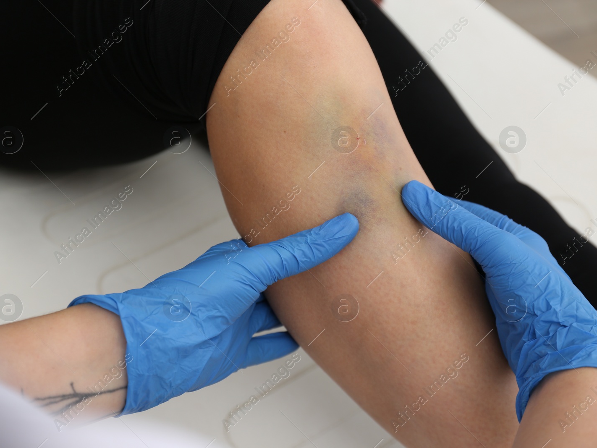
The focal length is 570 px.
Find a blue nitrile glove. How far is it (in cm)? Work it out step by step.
Location: (213, 313)
Opposite edges: (126, 368), (356, 219)
Span in pixels = sqrt((356 - 126)^2 + (368 - 219)^2) = 274 px
Actual span: about 16.0 cm
Distance = focal length * actual span / span in pixels = 570 * 16.0 / 274 = 33.3 cm
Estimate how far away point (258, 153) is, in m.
0.321
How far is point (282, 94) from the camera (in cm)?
31.8
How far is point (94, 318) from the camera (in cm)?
30.6
